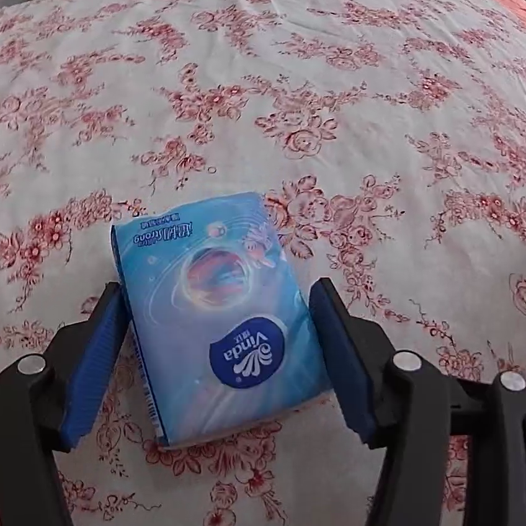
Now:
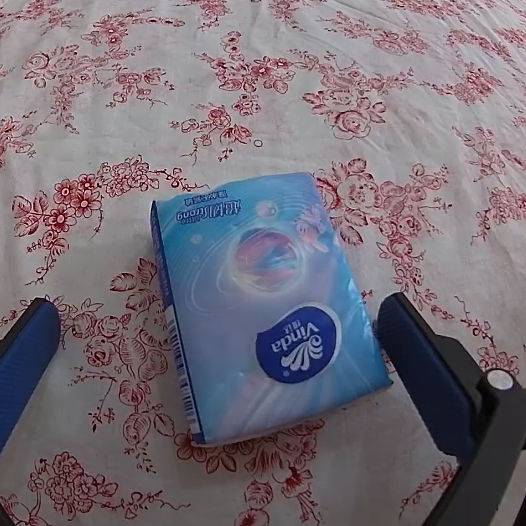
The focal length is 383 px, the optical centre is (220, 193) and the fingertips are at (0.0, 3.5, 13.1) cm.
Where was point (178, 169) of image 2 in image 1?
[139, 199]
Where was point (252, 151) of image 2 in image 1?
[206, 178]
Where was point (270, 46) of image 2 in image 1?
[225, 75]
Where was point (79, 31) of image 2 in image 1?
[48, 73]
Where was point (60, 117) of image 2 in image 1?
[32, 157]
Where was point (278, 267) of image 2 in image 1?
[227, 282]
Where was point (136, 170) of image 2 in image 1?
[101, 203]
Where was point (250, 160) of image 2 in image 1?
[205, 187]
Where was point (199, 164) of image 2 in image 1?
[157, 194]
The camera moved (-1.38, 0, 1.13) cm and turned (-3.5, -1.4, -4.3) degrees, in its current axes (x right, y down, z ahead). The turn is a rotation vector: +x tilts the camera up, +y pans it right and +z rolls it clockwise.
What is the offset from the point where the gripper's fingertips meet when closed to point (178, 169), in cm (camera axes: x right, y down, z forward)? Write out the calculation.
Match in image 1: (139, 199)
Lens distortion: small
Corrected for the turn = (139, 199) rotated by (3.5, 1.4, 4.3) degrees = (149, 170)
Shift in x = 149 - 178 = -29 px
Pixels from centre = 149 - 220 = -71 px
Depth = (focal length · move right - pixels from centre · move ahead) / shift = (383 · (-1.38) - (-71) · 1.13) / (-29) = (-528.54 - (-80.23)) / (-29) = -448.31 / (-29) = 15.5 cm
Right of the camera = (x - centre x) · depth / focal length = (178 - 220) · 15.5 / 383 = -1.7 cm
Down from the camera = (y - centre y) · depth / focal length = (169 - 193) · 15.5 / 383 = -1.0 cm
From the fingertips = (right, down, depth) - fingertips = (-1.7, -1.0, 15.5) - (0.0, 3.5, 13.1) = (-1.7, -4.5, 2.4) cm
If I closed now, would that point be between the fingertips? no
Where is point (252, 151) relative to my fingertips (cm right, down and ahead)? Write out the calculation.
Match in image 1: (206, 178)
Lens distortion: small
Corrected for the turn = (206, 178) rotated by (3.5, 1.4, 4.3) degrees = (217, 154)
Shift in x = 217 - 252 = -35 px
Pixels from centre = 217 - 220 = -3 px
Depth = (focal length · move right - pixels from centre · move ahead) / shift = (383 · (-1.38) - (-3) · 1.13) / (-35) = (-528.54 - (-3.39)) / (-35) = -525.15 / (-35) = 15.0 cm
Right of the camera = (x - centre x) · depth / focal length = (252 - 220) · 15.0 / 383 = 1.3 cm
Down from the camera = (y - centre y) · depth / focal length = (151 - 193) · 15.0 / 383 = -1.6 cm
From the fingertips = (right, down, depth) - fingertips = (1.3, -1.6, 15.0) - (0.0, 3.5, 13.1) = (1.3, -5.1, 1.9) cm
If I closed now, would that point be between the fingertips? no
